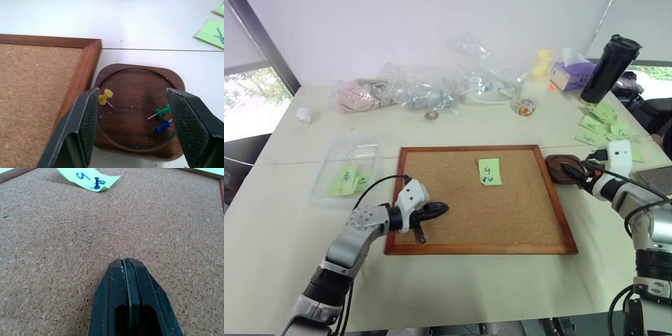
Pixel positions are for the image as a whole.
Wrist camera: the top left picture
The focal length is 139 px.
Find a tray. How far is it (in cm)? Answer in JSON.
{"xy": [140, 75], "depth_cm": 14.9}
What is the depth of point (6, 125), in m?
0.124
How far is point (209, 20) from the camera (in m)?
0.212
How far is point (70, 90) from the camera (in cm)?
14.0
